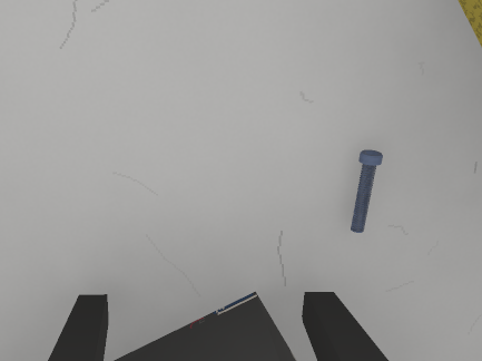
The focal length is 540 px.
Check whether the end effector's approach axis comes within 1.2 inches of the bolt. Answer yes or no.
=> No
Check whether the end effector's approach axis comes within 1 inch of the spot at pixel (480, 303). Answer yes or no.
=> No
